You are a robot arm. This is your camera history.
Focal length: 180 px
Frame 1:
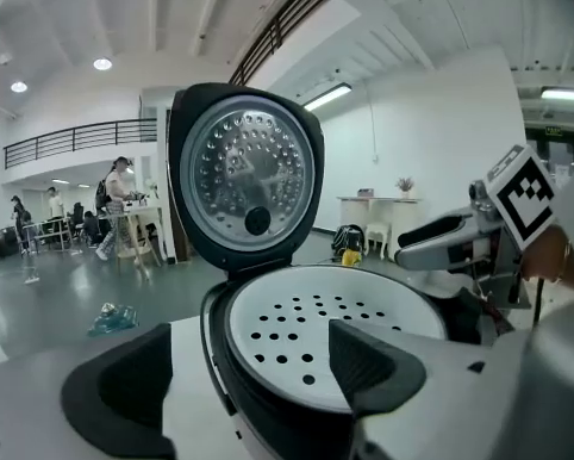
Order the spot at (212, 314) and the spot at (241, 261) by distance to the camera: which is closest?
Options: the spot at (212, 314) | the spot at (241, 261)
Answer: the spot at (212, 314)
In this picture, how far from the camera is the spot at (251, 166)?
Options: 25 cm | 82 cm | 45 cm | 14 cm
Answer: 25 cm
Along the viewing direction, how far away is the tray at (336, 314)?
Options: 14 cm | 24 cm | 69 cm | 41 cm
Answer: 24 cm
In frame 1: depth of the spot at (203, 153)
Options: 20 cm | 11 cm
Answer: 20 cm
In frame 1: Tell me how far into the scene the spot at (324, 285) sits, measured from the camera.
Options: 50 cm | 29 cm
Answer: 29 cm
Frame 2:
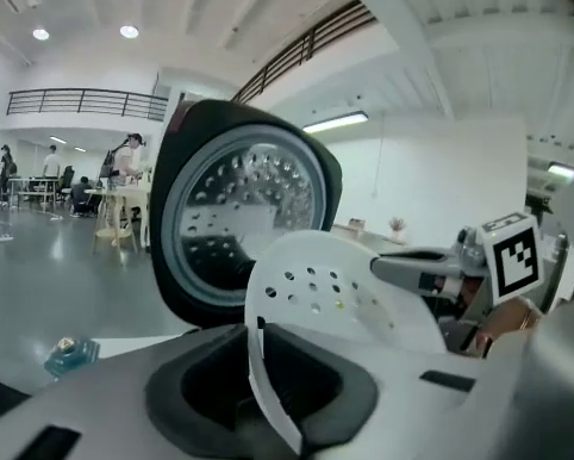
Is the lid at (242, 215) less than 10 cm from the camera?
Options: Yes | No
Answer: No
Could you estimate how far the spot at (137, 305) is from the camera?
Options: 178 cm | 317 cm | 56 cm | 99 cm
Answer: 99 cm
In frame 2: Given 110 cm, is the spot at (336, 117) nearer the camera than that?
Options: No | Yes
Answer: No
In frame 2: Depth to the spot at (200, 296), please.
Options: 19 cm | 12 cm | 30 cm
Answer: 19 cm
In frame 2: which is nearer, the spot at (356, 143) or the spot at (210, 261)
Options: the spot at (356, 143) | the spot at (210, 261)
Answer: the spot at (210, 261)
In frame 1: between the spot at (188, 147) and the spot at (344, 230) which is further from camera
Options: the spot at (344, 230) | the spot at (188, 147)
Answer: the spot at (344, 230)
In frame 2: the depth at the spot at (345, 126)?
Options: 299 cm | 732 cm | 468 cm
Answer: 299 cm
